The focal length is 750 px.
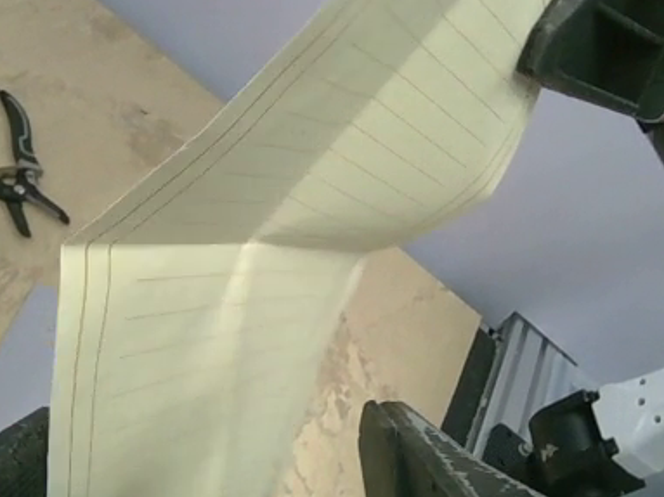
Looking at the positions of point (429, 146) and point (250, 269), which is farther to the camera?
point (429, 146)

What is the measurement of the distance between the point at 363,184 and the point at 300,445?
466 millimetres

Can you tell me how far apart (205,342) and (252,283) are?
19 millimetres

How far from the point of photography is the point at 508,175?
0.854m

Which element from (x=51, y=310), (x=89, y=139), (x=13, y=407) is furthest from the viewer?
(x=89, y=139)

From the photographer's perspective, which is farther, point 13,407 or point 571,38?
point 13,407

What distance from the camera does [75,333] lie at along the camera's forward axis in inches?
5.45

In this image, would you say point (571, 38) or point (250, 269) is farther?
point (571, 38)

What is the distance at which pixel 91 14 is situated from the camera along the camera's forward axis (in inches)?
33.92

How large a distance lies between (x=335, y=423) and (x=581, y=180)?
1.274 feet

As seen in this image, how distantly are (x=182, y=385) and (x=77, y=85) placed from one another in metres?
0.669

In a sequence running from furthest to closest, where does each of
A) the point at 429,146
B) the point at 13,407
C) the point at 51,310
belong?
the point at 51,310
the point at 13,407
the point at 429,146

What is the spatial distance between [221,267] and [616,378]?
859mm

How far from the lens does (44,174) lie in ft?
2.144

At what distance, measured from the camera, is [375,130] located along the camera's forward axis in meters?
0.184

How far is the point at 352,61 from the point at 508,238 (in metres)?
0.746

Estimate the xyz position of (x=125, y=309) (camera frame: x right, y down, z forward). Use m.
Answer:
(-0.042, 0.012, 0.148)

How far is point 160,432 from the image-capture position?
0.163 m

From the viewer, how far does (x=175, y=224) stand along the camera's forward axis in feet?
0.508

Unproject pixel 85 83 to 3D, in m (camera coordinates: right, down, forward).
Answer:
(-0.261, -0.173, 0.774)

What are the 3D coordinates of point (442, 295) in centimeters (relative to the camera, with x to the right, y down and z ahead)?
(12.7, 5.6, 88.7)

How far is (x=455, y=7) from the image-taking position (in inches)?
7.15

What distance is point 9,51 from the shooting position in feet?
2.428
